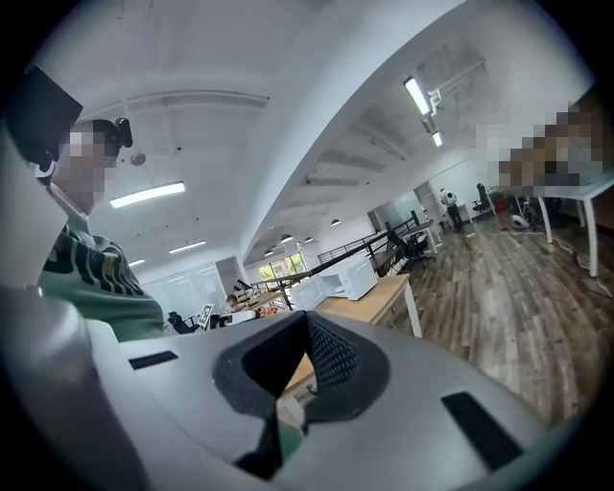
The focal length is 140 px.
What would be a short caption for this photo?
Wide-angle gripper view of a bright workspace

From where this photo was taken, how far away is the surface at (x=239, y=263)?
5.59 m or so.

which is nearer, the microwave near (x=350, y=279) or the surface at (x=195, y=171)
The microwave near (x=350, y=279) is the nearer one.

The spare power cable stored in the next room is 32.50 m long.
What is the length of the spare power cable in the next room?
The spare power cable is 32.50 m long.

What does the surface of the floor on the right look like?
It has a wood-plank pattern in mixed brown and grey tones.

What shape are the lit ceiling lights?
Long, narrow strips

